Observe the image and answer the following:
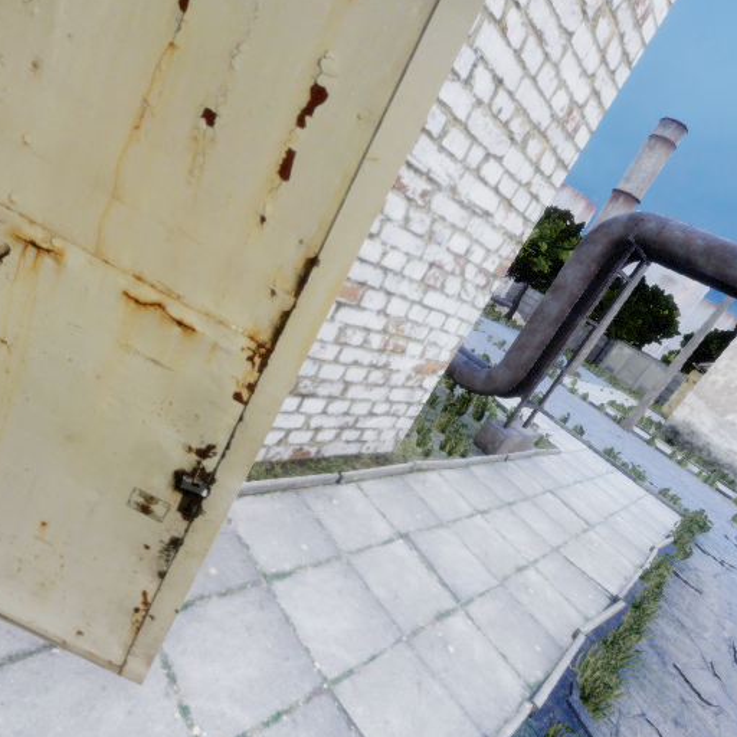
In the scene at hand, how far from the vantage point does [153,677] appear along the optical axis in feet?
9.62

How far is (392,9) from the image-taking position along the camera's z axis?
149 centimetres

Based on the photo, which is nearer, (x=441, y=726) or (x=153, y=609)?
(x=153, y=609)

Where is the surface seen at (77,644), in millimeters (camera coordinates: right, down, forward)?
(-1544, 1466, 2446)

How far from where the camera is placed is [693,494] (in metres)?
16.0

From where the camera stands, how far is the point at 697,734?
4.90m

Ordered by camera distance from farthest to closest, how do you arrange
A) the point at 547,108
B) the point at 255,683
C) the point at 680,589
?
the point at 680,589
the point at 547,108
the point at 255,683

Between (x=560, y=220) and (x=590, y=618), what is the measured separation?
3778cm

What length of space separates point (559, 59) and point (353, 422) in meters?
4.70

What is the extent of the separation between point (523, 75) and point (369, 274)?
247 centimetres

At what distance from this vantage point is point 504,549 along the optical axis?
642 cm

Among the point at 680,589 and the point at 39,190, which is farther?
the point at 680,589

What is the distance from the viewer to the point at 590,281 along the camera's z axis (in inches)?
370

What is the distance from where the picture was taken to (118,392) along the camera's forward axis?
1992 mm

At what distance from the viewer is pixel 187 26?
1578mm

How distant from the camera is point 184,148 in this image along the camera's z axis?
169 centimetres

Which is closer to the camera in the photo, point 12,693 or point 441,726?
point 12,693

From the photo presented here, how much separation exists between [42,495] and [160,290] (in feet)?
3.96

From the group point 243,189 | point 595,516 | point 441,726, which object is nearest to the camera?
point 243,189

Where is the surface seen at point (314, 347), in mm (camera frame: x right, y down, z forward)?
(-572, -217, 4970)

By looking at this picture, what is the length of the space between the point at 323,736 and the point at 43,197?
11.6ft

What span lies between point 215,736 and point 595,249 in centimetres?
884

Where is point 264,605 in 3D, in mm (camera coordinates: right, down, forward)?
(-860, 1966, 3781)
